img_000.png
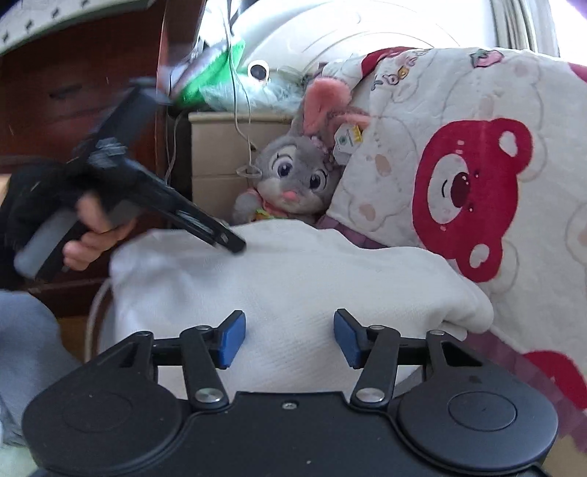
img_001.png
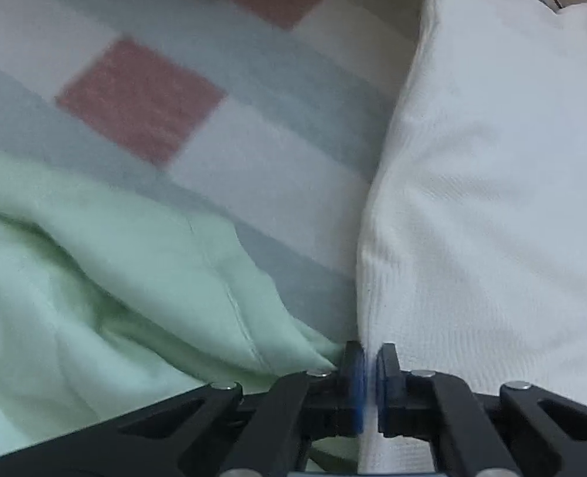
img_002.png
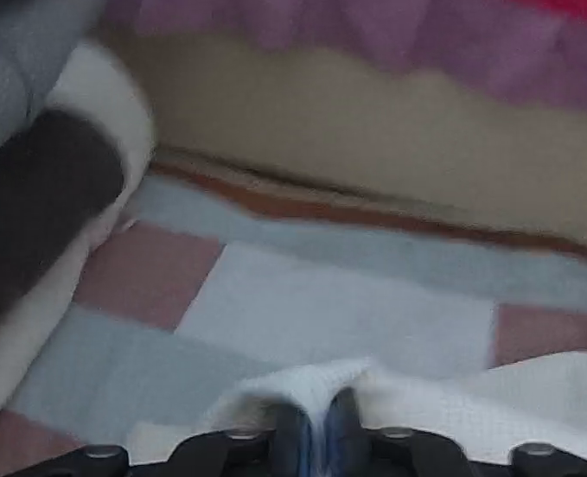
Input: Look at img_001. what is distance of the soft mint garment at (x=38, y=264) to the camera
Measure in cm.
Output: around 11.9 centimetres
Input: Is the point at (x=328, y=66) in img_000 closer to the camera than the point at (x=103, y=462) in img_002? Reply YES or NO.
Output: NO
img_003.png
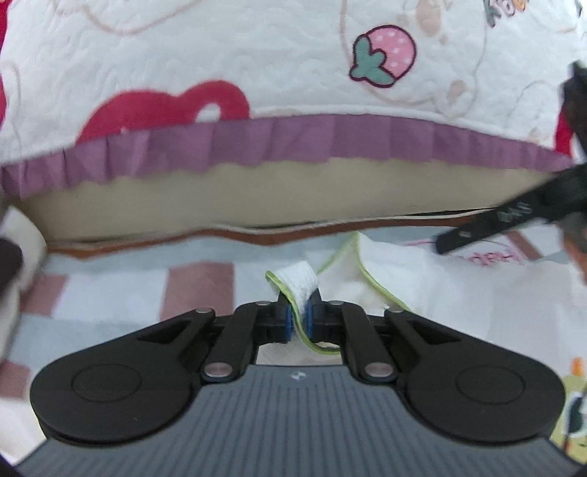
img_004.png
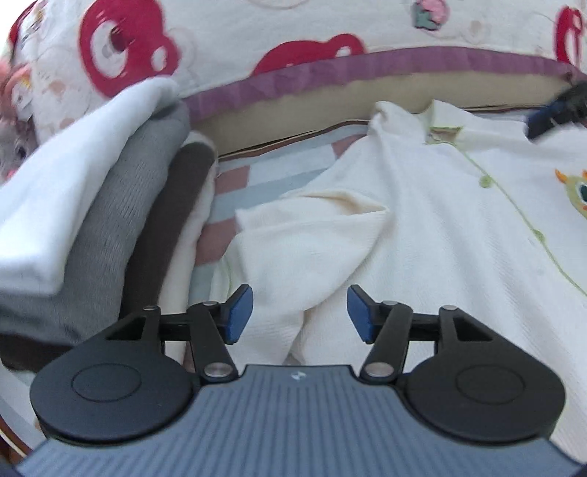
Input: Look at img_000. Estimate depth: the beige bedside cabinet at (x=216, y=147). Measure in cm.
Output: around 66.1 centimetres
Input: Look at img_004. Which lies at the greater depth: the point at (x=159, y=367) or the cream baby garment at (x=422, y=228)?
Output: the cream baby garment at (x=422, y=228)
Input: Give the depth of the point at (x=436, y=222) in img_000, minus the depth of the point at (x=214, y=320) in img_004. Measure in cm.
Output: 30.5 centimetres
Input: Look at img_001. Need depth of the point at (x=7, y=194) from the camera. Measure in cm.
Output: around 11.8 centimetres
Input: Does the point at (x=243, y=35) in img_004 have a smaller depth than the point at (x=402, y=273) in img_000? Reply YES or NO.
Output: NO
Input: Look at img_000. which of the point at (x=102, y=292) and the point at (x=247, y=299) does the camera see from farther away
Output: the point at (x=102, y=292)
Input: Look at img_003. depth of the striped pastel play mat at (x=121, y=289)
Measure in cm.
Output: around 22.9 centimetres
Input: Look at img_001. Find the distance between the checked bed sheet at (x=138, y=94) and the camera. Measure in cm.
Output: around 17.9 centimetres
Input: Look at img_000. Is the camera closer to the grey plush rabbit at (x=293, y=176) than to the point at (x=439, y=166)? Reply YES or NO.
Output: NO
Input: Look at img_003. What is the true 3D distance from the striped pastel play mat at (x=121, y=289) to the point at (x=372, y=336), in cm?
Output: around 25.3 centimetres
